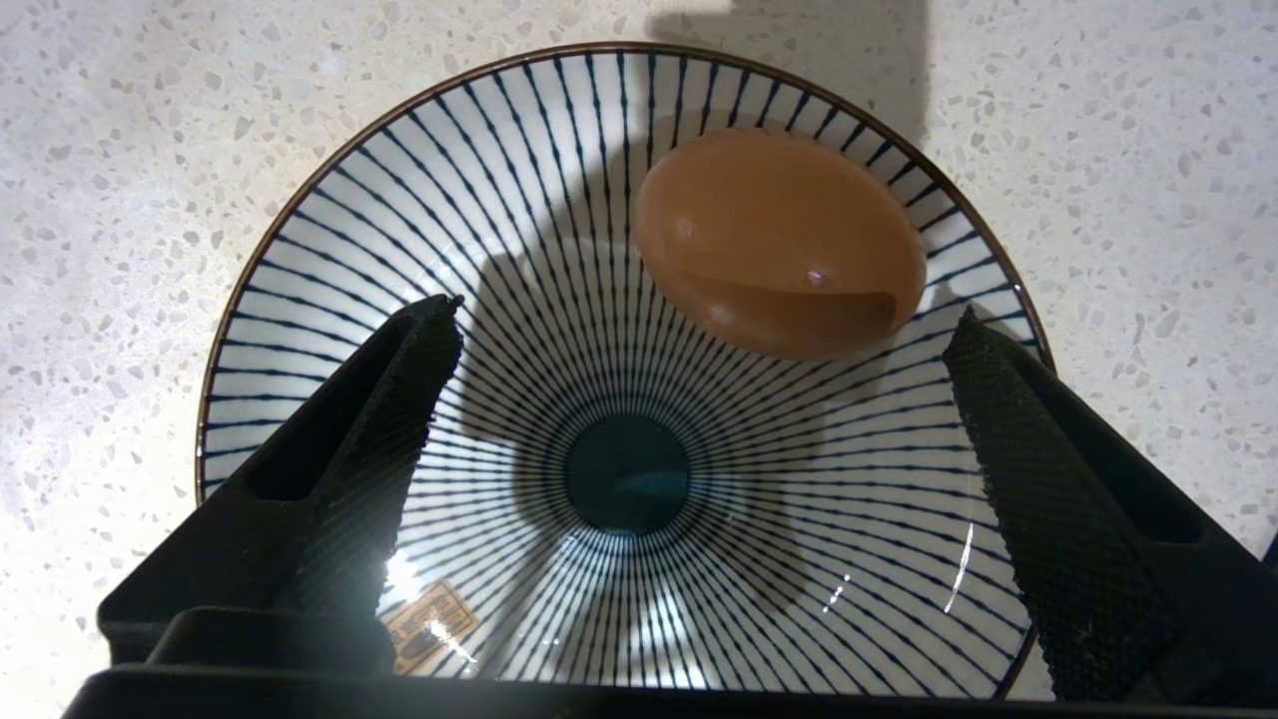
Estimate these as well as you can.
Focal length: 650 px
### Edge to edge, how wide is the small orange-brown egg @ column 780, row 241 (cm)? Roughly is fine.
6

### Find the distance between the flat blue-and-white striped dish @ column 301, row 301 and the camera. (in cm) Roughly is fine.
14

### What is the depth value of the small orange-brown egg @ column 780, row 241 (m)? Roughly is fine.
0.12

